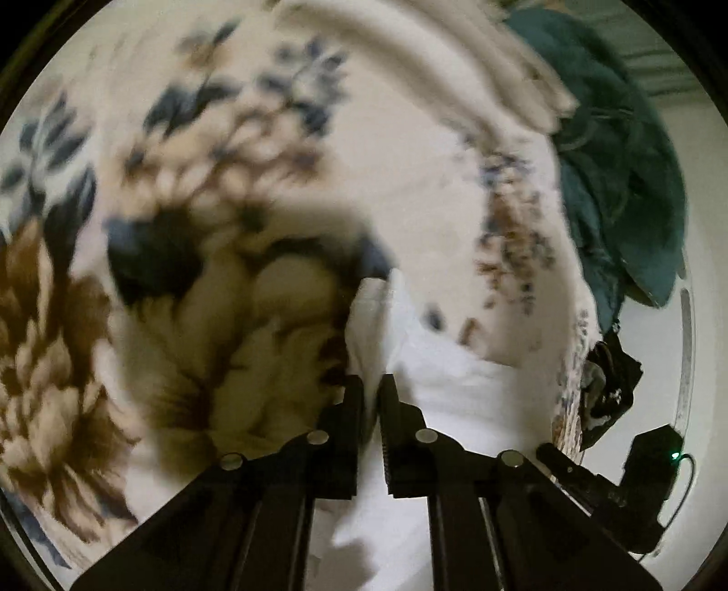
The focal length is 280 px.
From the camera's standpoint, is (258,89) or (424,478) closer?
(424,478)

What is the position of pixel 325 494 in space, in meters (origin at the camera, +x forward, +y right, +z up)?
(0.064, -0.011, -0.052)

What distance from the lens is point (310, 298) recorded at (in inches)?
5.38

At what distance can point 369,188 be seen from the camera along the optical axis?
0.16m

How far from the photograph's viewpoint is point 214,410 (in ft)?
0.35

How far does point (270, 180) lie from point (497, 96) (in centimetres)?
19.5

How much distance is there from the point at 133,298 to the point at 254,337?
0.06 metres

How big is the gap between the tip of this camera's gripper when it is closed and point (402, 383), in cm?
2.5

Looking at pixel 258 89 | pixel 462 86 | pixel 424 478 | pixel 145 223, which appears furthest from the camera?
pixel 462 86

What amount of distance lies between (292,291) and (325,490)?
0.301 feet

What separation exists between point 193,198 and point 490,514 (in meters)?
0.16

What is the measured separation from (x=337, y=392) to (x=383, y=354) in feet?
0.10

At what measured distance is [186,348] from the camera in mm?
101

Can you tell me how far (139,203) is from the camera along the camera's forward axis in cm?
8.8

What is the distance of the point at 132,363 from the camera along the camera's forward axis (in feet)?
0.28

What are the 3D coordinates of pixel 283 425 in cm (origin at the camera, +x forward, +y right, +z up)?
(12.3, -4.0, -5.8)

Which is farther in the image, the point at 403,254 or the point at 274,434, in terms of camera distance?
the point at 403,254

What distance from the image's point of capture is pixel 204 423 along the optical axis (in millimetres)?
102

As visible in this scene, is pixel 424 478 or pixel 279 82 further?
pixel 279 82

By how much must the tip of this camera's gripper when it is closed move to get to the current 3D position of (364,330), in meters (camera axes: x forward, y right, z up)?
(0.010, 0.000, 0.023)

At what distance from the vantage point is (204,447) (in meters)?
0.10

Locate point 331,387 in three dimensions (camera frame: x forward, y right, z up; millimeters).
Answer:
(139, -18, -42)

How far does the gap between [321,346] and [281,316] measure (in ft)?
0.08

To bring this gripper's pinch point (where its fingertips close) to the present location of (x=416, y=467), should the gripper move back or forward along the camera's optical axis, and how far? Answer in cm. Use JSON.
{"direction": "back", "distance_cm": 5.8}

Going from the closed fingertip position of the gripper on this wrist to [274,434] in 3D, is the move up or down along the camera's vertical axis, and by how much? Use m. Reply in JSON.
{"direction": "down", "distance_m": 0.027}

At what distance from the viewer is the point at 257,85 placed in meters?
0.12

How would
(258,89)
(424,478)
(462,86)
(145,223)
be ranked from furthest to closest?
(462,86)
(258,89)
(145,223)
(424,478)
